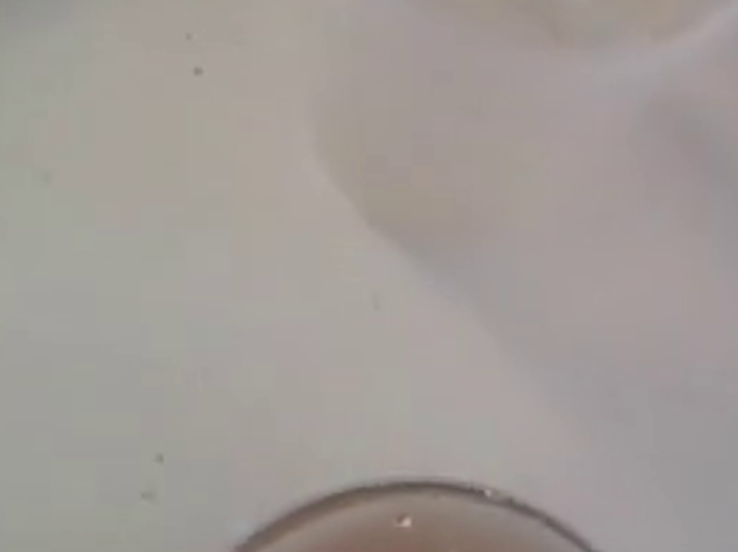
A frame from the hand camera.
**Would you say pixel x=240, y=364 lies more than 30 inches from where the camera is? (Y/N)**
N

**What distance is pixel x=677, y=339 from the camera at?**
About 14.6 inches.

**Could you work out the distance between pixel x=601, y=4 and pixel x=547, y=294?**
Roughly 3.3 inches.

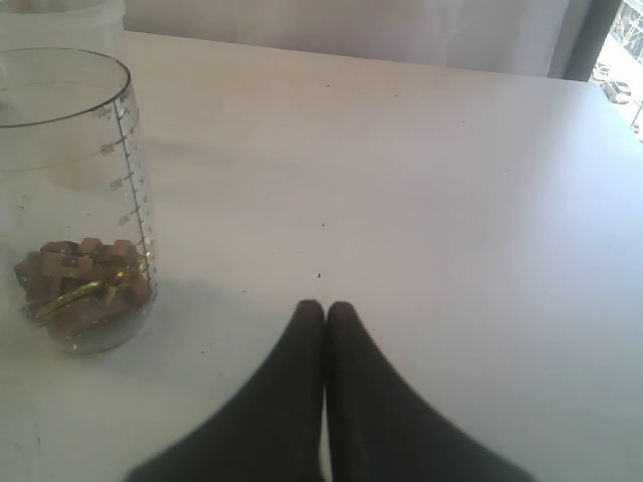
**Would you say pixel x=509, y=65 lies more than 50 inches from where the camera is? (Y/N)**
N

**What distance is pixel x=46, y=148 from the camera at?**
About 7.9 inches.

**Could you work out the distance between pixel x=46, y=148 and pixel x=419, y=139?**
Roughly 15.1 inches.

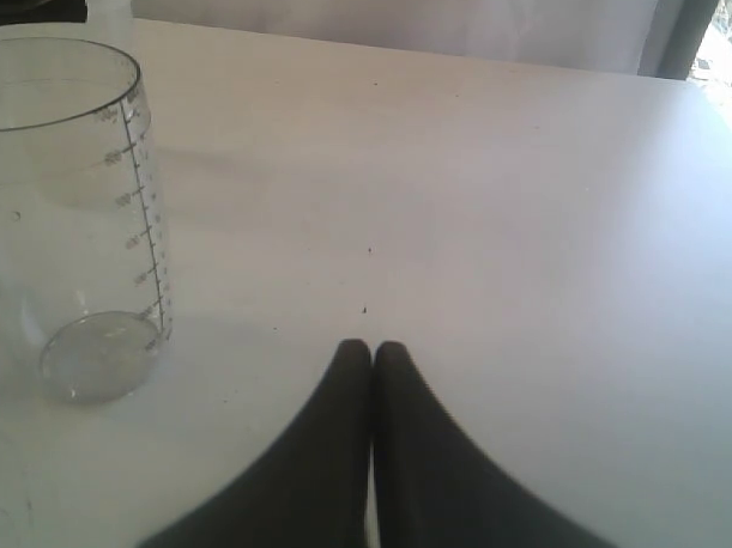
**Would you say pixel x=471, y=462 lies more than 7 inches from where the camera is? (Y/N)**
N

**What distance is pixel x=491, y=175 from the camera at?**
About 15.8 inches.

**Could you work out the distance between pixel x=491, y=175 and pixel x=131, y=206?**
Roughly 10.2 inches.

